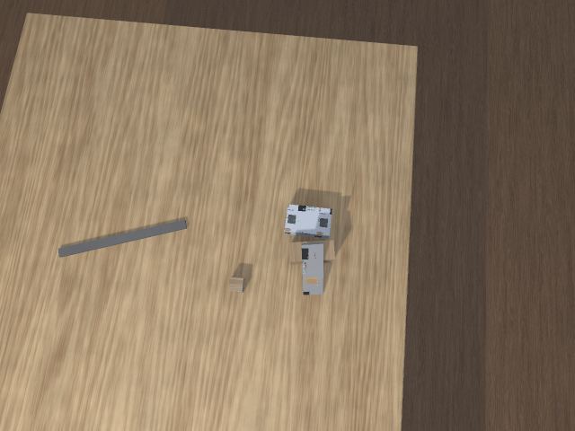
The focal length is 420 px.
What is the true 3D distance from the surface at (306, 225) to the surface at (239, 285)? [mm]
177 millimetres.
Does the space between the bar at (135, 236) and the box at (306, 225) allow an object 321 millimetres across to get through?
No.
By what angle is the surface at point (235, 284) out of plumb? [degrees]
90°.
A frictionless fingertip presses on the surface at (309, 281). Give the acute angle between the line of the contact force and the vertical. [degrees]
46°.
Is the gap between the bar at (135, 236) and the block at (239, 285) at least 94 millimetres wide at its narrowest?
Yes.
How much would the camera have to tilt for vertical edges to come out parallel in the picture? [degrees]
78°.
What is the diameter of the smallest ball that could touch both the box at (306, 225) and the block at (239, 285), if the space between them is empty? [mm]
122 millimetres.
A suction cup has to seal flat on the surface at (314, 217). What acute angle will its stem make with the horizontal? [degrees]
90°.
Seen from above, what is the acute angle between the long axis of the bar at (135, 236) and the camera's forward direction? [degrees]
79°.
